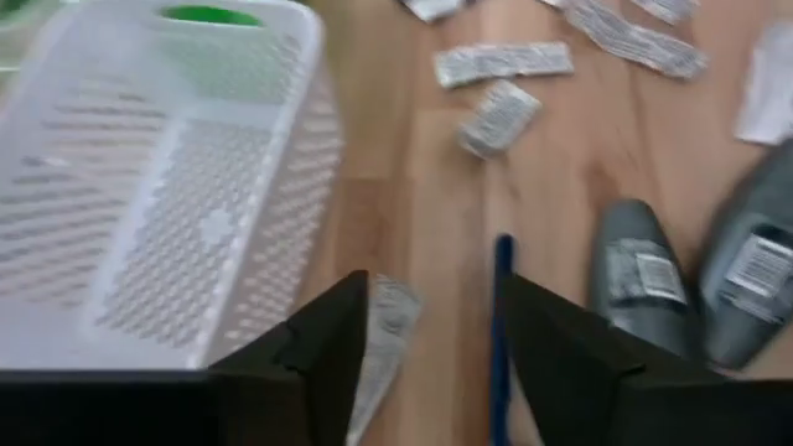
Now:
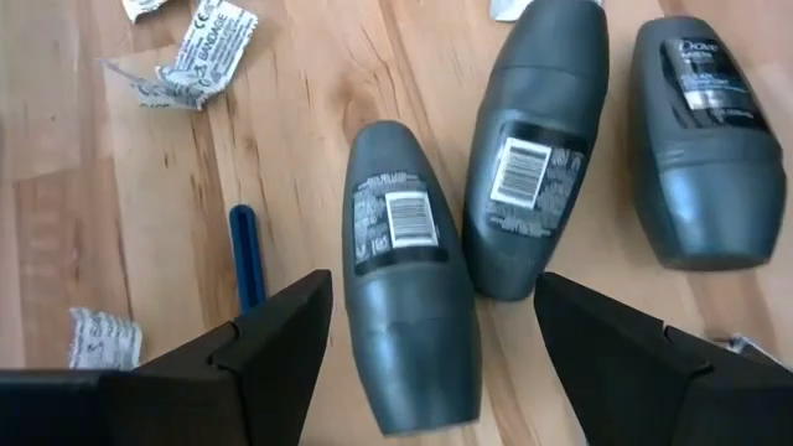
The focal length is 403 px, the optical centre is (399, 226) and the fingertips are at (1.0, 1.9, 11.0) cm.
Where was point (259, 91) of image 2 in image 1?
[527, 154]
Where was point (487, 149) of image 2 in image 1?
[727, 239]
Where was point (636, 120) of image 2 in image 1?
out of view
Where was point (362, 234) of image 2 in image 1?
[616, 278]
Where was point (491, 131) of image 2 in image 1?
[734, 226]
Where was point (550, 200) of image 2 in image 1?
[786, 294]
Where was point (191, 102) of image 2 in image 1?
[478, 151]
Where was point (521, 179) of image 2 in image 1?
[759, 270]
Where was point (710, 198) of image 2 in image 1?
out of view
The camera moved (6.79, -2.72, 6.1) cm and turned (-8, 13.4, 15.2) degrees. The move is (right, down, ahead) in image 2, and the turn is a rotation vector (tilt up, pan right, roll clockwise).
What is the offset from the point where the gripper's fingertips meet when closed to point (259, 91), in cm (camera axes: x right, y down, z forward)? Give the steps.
Same point in image 1: (527, 154)
Lens distortion: small
With the camera's turn undone = (527, 154) rotated by (8, -13.4, -15.2) degrees = (402, 79)
Shift in x = 402 - 259 = 143 px
Pixels from centre = 402 - 399 = 3 px
Depth = (focal length × move right - pixels from centre × move ahead) / shift = (403 × 6.79 - 3 × 6.1) / 143 = (2736.37 - 18.3) / 143 = 2718.07 / 143 = 19.0 cm
Right of the camera = (x - centre x) × depth / focal length = (259 - 399) × 19.0 / 403 = -6.6 cm
Down from the camera = (y - centre y) × depth / focal length = (91 - 226) × 19.0 / 403 = -6.4 cm
Offset = (right, down, depth) - fingertips = (-6.6, -6.4, 19.0) - (1.0, 1.9, 11.0) = (-7.6, -8.3, 8.0) cm
Between the fingers? no
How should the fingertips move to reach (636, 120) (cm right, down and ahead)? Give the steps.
Same point in image 1: out of view, so can't triangulate
Estimated depth ≈ 16.2 cm
Right of the camera = (x - centre x) × depth / focal length = (636 - 399) × 16.2 / 403 = 9.5 cm
Down from the camera = (y - centre y) × depth / focal length = (120 - 226) × 16.2 / 403 = -4.3 cm
Offset = (right, down, depth) - fingertips = (9.5, -4.3, 16.2) - (1.0, 1.9, 11.0) = (8.5, -6.2, 5.2) cm
Between the fingers? no
